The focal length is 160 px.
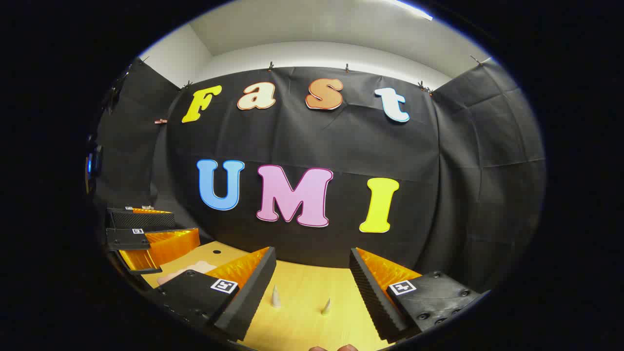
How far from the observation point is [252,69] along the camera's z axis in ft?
2.62

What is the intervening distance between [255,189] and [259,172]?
96 millimetres

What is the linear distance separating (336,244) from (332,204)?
245 millimetres

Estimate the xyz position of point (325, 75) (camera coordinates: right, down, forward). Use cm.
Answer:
(7.5, -70.5, 73.7)

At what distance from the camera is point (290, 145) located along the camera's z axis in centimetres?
71.8

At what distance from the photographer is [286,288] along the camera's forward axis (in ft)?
1.72

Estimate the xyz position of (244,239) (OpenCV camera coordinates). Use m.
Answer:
(-0.385, 0.386, 0.765)

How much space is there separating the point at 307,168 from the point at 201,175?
2.061 feet

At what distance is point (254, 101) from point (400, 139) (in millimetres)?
836

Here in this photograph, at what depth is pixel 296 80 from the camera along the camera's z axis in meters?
0.75

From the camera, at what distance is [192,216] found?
79.0 cm

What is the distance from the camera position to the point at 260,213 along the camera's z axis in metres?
0.73

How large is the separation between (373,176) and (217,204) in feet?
2.75

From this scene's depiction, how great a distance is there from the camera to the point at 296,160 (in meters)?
0.71

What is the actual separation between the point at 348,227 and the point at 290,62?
1.25 metres

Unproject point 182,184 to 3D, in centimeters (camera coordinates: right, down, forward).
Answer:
(-86.1, 3.3, 76.4)

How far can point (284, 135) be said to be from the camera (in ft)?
2.37

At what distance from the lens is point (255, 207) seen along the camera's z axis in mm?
737
